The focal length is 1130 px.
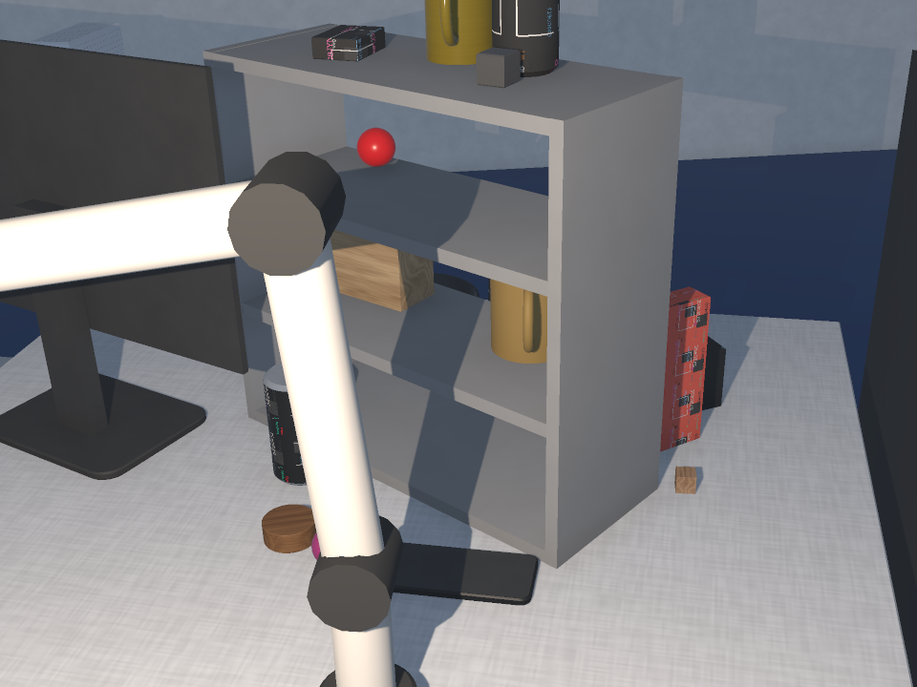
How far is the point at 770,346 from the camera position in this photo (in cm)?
148.0

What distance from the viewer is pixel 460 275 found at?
3563 mm

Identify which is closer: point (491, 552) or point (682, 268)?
point (491, 552)

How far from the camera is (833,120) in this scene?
179.60 inches

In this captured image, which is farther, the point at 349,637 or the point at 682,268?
the point at 682,268

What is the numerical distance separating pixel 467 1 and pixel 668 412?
1.607 ft

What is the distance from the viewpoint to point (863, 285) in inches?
134.19

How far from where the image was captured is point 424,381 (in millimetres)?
1107

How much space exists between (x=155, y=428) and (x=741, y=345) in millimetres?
751

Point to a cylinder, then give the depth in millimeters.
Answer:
(288, 529), 1106 millimeters

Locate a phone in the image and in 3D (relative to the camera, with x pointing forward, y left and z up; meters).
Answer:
(466, 573), at (1.057, -0.008, -0.216)

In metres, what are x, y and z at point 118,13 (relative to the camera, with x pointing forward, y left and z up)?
(4.148, 1.248, 1.212)

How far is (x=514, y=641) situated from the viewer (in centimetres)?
98.4

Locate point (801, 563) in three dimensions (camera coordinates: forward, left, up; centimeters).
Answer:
(107.1, -32.6, -20.9)

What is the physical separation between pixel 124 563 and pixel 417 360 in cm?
34.8

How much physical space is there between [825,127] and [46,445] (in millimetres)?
3952

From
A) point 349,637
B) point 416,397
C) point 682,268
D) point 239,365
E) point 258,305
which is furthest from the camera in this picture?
point 682,268

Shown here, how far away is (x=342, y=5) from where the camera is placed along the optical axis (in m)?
4.201

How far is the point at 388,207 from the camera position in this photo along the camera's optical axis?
1130 millimetres
